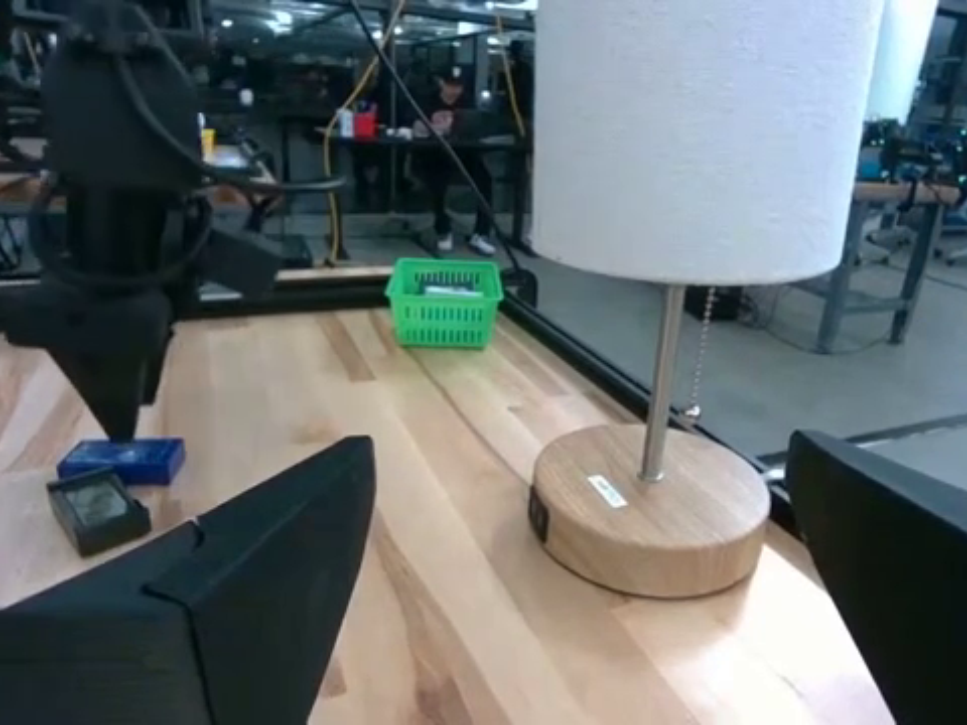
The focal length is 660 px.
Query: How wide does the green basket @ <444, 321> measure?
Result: 103 mm
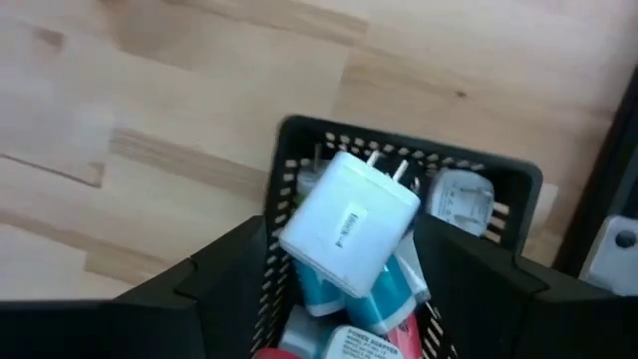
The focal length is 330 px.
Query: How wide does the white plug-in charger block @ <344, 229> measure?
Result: 41 mm
